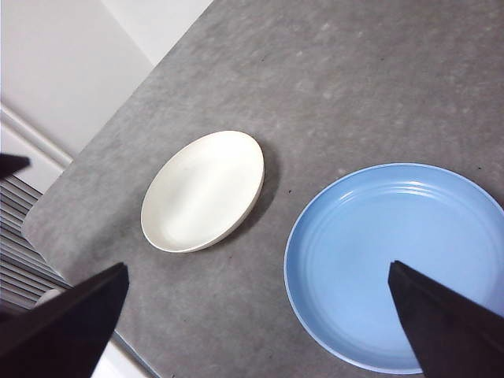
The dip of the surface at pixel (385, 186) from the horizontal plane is 31 deg.
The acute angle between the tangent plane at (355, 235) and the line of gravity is 86 deg.
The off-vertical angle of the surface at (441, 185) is 47 deg.
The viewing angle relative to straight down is 45 deg.
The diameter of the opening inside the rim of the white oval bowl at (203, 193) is 0.190 m.
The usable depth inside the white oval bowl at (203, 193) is 0.023 m.
